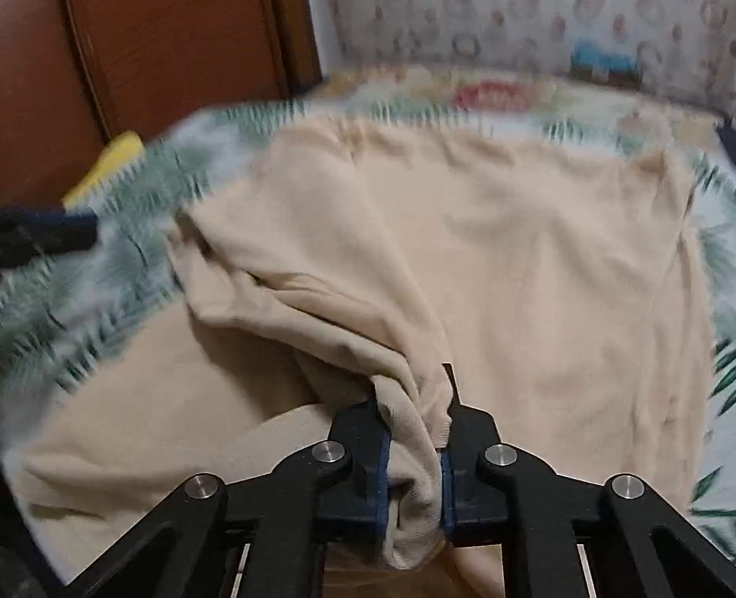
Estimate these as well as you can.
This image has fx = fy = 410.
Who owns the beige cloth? Can't tell from the photo.
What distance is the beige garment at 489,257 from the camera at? 21.2 cm
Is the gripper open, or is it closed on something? The gripper is closed on a bunched part of the beige fabric.
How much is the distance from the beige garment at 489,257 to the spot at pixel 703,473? 15.4 cm
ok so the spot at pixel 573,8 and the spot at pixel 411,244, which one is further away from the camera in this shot the spot at pixel 573,8
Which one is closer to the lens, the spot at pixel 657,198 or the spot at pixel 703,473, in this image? the spot at pixel 703,473
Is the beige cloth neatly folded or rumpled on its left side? Rumpled on its left side.
